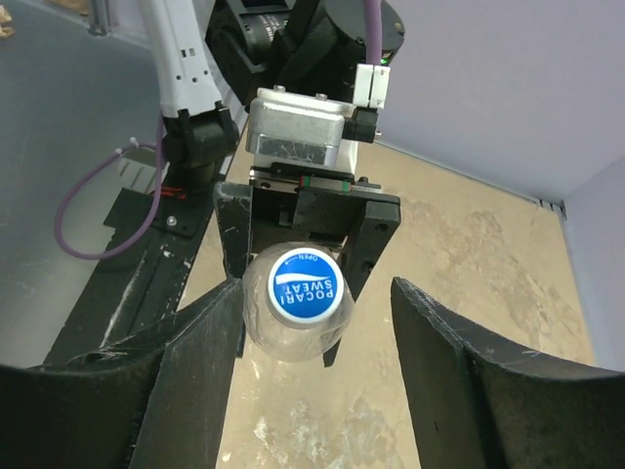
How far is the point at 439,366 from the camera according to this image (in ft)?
0.28

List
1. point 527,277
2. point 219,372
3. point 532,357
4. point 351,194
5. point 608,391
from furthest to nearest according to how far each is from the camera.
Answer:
point 527,277 > point 351,194 > point 219,372 > point 532,357 > point 608,391

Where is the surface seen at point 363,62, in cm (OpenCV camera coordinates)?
(2.5, -10.3, 22.1)

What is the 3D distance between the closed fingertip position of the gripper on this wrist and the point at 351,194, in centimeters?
8.7

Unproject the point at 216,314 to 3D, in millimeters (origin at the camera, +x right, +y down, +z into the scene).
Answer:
(-30, 21, 110)

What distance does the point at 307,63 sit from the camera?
235 mm

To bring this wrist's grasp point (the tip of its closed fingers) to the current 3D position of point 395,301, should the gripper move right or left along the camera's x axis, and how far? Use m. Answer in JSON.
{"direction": "right", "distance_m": 0.028}

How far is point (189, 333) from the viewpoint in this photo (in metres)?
0.09

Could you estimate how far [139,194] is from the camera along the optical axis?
1.800ft

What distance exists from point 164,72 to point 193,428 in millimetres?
439

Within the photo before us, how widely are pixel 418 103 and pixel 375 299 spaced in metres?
0.41

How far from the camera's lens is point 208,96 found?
461 millimetres

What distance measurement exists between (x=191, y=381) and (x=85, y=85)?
69.3 centimetres

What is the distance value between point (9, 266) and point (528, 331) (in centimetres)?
76.9

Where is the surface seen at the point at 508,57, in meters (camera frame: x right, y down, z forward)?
(0.323, -0.314, 0.652)

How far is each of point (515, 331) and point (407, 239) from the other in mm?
239

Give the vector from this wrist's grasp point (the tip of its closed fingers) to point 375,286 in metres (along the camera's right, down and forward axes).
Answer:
(0.088, 0.055, 0.457)

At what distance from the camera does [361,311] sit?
576 millimetres

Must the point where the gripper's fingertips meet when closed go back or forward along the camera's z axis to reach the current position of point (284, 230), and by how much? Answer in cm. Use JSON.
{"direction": "forward", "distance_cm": 10.9}

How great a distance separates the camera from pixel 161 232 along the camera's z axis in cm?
53.4

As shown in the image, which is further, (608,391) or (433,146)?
(433,146)

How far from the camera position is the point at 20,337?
0.42 meters

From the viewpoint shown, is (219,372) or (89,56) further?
(89,56)

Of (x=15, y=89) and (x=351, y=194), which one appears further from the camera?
(x=15, y=89)

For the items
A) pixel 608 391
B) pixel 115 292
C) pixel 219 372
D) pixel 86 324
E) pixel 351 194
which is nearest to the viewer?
pixel 608 391

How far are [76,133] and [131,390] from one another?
63.3 cm

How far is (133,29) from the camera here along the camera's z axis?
69.8 cm
